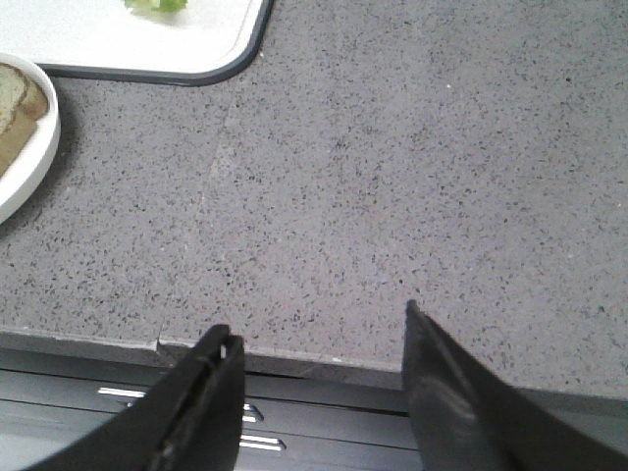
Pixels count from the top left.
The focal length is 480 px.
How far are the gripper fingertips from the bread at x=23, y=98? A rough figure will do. 32 cm
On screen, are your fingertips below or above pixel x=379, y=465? above
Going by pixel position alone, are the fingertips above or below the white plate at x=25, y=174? below
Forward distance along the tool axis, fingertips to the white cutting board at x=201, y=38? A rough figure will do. 31 cm
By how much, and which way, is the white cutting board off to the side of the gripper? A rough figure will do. left by 9 cm
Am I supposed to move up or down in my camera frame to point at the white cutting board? up
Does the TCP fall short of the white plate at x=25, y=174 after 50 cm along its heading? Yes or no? no
